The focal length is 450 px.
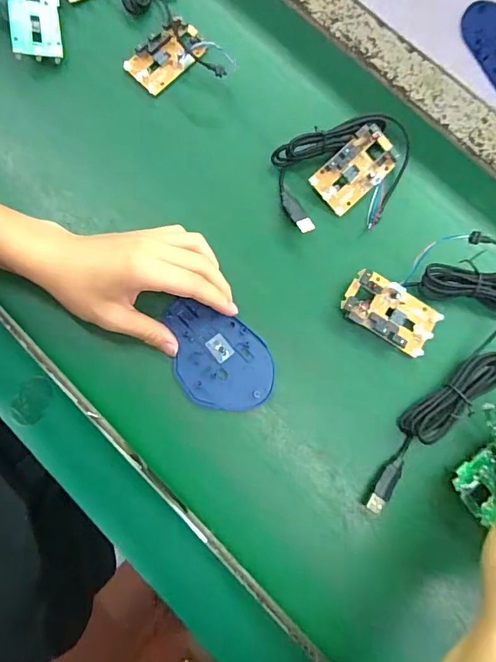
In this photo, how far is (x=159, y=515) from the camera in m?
0.366

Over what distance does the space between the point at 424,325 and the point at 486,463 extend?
0.116 metres

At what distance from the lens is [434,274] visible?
394 millimetres

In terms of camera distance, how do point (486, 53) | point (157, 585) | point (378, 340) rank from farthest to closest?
point (486, 53) → point (378, 340) → point (157, 585)

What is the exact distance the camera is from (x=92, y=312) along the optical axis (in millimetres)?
341

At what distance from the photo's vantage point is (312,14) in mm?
441

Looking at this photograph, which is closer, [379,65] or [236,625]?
[236,625]

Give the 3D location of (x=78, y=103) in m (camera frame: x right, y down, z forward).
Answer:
(-0.172, -0.230, 0.428)

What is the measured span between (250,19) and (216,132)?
0.425 ft

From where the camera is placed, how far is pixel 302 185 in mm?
416

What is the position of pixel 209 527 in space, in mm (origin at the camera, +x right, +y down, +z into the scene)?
(-33, 155, 374)

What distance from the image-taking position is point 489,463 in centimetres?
38.4

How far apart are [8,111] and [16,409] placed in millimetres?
304

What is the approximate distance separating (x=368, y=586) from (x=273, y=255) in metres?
0.277

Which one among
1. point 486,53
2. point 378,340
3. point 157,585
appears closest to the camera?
point 157,585

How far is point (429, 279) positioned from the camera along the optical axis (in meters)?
0.395

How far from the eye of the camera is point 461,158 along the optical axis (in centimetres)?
43.5

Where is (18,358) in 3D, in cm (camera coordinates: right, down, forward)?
(-19.6, 2.2, 37.1)

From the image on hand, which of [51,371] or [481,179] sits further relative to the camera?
[481,179]

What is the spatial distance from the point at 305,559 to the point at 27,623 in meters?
0.233

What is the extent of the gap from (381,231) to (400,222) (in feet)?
0.067

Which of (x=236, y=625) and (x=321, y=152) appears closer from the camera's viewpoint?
(x=236, y=625)

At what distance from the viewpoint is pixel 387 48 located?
17.39 inches
